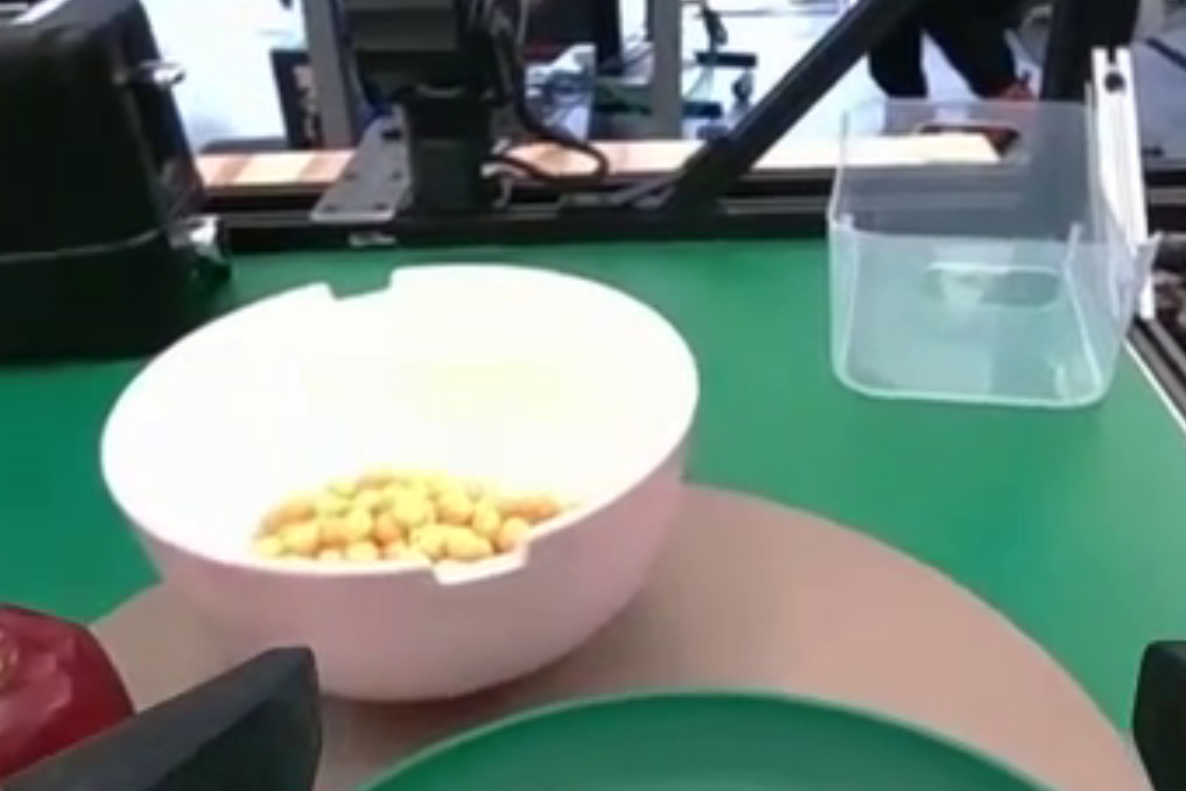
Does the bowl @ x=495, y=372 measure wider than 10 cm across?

yes

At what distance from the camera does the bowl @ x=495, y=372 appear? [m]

The bowl @ x=495, y=372 sits 0.433 m from the camera.

